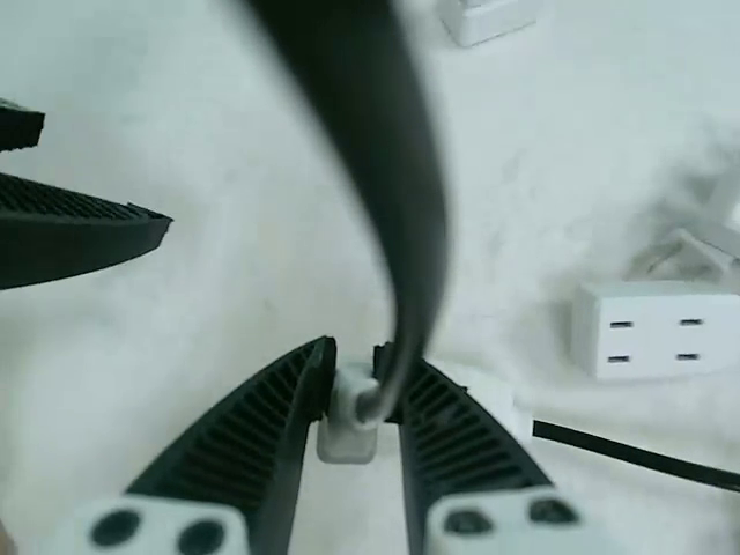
[INFO] the small white plug at pixel <343, 422> depth estimate: 12.5 centimetres.
[INFO] the point at <140, 392> camera range: 19.8 centimetres.
[INFO] sensor-to-point at <583, 289> distance: 17.4 centimetres.
[INFO] closer one (the point at <483, 342>, the point at <494, 134>): The point at <483, 342>.
